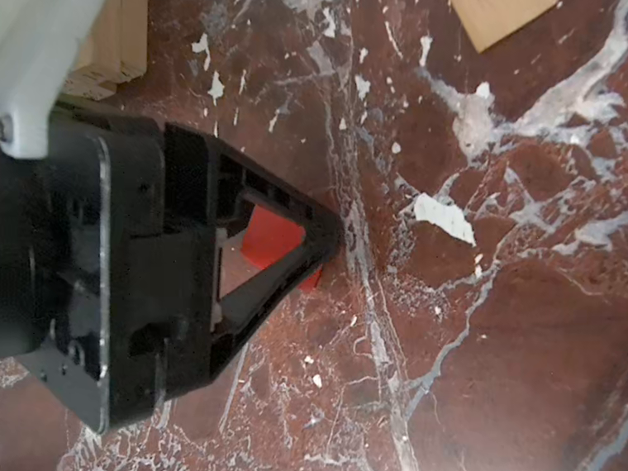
| pixel (229, 8) depth estimate | 0.277 meters. |
| more distant: pixel (153, 362) or pixel (274, 197) | Pixel (274, 197). |
| camera depth of pixel (11, 129) | 0.142 meters. |
| pixel (107, 121) distance from viewpoint | 0.152 meters. |
| estimated depth of pixel (381, 334) | 0.204 meters. |
| pixel (585, 411) depth value | 0.155 meters. |
